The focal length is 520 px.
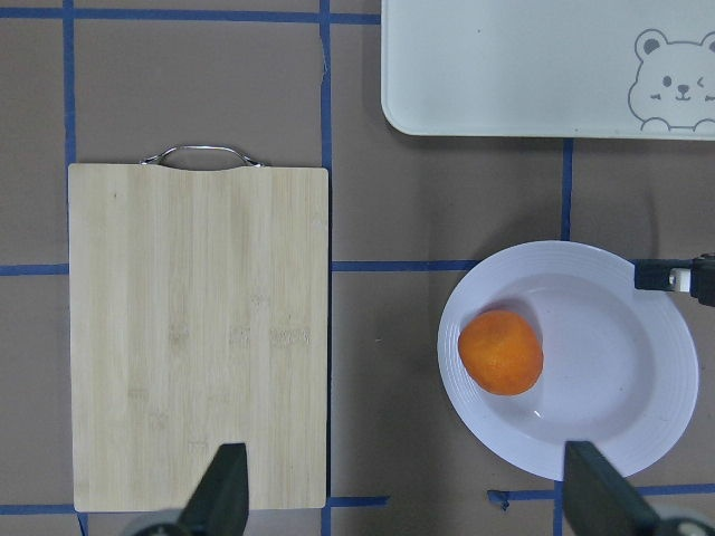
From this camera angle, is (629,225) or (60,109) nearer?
(60,109)

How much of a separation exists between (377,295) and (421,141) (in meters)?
0.16

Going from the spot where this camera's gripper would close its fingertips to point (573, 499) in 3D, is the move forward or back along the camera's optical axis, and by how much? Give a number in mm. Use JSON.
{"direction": "back", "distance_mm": 21}

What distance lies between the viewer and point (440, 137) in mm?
510

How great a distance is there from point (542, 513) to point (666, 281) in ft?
0.93

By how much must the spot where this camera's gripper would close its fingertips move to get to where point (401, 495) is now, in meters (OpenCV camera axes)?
(0.028, 0.175, 0.368)

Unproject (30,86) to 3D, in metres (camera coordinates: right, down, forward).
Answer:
(-0.312, -0.170, 0.484)

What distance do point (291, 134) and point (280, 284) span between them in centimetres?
14.5

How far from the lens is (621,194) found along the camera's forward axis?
52.7 cm

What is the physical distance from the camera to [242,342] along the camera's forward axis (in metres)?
0.49

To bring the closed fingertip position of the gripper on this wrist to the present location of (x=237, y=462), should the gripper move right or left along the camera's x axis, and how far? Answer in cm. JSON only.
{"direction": "left", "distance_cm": 4.5}

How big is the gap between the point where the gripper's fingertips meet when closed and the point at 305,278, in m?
0.35

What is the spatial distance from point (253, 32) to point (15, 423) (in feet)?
1.45

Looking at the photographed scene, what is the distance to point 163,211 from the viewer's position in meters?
0.48

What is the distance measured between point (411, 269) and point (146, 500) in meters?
0.34

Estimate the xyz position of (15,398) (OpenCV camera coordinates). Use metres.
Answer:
(-0.336, 0.127, 0.498)

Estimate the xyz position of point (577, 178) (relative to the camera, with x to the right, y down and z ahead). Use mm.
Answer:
(217, -90, 523)

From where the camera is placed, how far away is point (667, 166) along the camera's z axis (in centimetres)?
52.7

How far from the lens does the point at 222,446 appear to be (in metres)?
0.14

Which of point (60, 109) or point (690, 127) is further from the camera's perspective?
point (690, 127)

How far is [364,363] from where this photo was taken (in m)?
0.52

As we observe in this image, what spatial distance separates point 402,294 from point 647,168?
11.06 inches

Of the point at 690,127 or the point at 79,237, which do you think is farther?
the point at 690,127

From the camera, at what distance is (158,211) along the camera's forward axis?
1.587 feet

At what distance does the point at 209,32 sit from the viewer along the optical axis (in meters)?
0.49
